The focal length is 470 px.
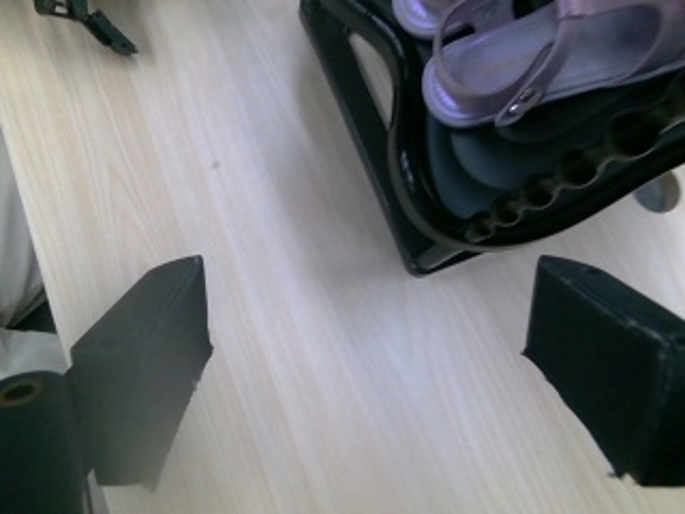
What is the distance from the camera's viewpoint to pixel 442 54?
27.8 cm

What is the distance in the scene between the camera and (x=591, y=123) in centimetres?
27.0

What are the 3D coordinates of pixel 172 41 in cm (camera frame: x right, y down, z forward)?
(-14.7, -18.6, 39.5)

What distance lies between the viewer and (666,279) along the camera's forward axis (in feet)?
1.335

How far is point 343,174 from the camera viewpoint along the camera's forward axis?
0.389 metres

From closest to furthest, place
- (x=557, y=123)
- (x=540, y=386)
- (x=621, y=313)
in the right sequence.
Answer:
(x=621, y=313)
(x=557, y=123)
(x=540, y=386)

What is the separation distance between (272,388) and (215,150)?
0.643ft

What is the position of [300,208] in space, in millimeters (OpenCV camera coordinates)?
(-34, -39, 379)

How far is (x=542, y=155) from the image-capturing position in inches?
11.05

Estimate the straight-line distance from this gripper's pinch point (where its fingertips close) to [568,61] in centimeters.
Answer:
20.1

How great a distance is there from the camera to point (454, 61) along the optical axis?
0.277 meters

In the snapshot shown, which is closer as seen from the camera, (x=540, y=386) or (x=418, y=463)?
(x=418, y=463)

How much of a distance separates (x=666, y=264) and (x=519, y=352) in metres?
0.159

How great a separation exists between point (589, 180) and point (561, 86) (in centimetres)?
9.4

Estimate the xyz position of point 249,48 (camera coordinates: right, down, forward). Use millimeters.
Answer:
(-82, -182, 402)

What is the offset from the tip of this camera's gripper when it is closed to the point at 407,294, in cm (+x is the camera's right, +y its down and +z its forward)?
(4.7, 2.4, 26.3)

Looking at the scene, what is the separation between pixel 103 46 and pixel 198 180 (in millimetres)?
146

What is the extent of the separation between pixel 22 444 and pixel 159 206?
0.334 metres

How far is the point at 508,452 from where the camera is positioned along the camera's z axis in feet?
1.180

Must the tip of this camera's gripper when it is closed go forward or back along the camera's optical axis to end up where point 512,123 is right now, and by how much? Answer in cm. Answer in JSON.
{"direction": "forward", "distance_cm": 16.7}

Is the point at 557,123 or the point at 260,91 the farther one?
the point at 260,91

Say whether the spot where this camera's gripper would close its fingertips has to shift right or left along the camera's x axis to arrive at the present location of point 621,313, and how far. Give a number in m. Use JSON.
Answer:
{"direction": "right", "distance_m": 0.041}

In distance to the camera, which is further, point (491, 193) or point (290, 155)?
point (290, 155)

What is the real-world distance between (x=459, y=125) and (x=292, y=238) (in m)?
0.158

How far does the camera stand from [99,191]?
0.360 m

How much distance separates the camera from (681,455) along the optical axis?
72 millimetres

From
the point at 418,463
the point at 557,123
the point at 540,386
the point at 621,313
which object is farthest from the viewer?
the point at 540,386
